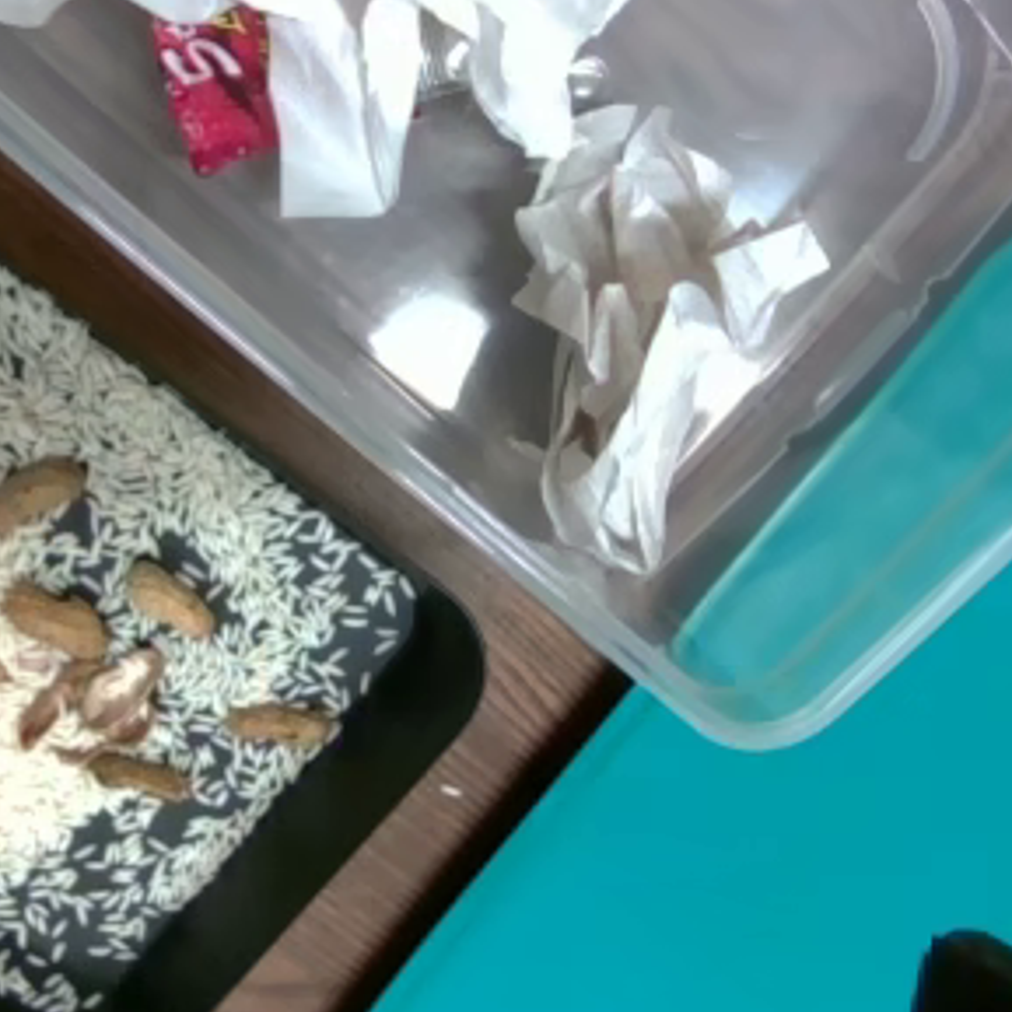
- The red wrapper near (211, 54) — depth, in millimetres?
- 225 mm from the camera.
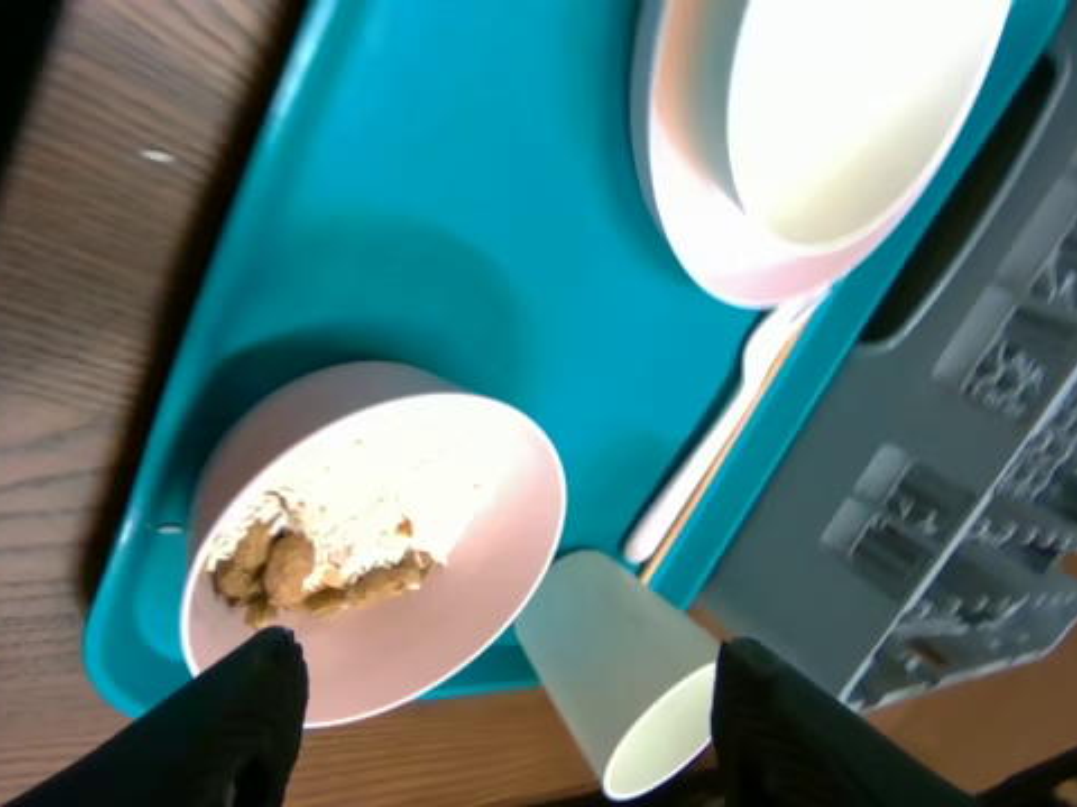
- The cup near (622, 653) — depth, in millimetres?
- 286 mm from the camera.
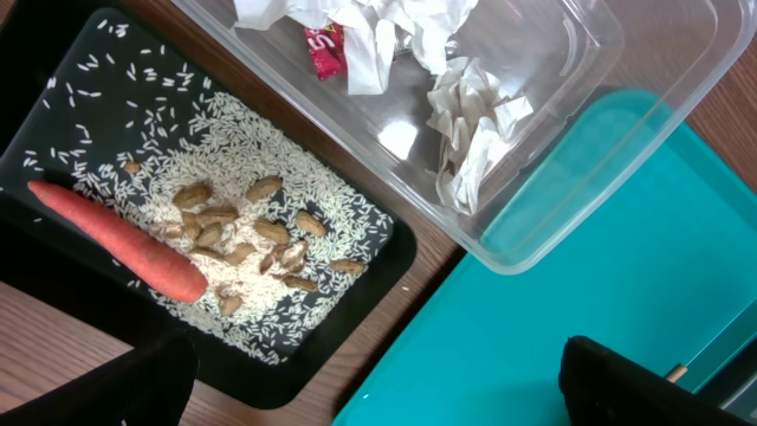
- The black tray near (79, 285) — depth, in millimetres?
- 272 mm from the camera.
